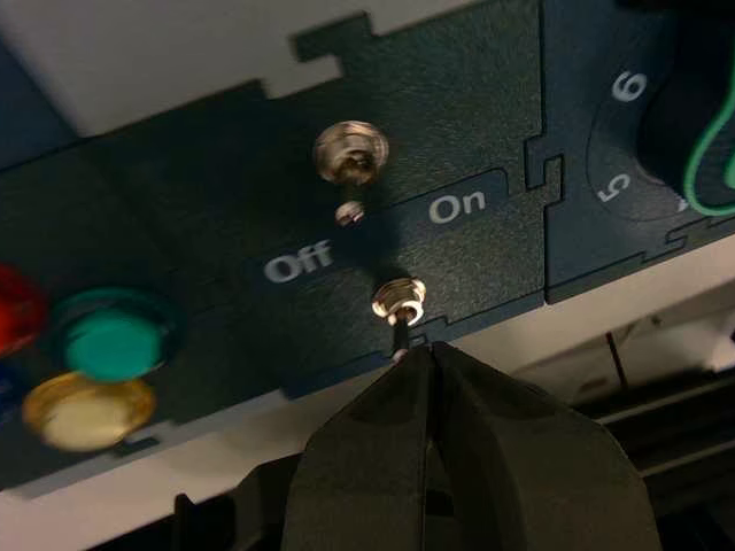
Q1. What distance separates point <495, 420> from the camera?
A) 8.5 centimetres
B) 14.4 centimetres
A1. A)

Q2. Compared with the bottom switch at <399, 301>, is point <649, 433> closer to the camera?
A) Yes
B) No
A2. B)

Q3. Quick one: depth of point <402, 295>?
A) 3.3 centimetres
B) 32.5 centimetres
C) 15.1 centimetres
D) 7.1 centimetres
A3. C)

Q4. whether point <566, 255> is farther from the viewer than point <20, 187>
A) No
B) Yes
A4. B)

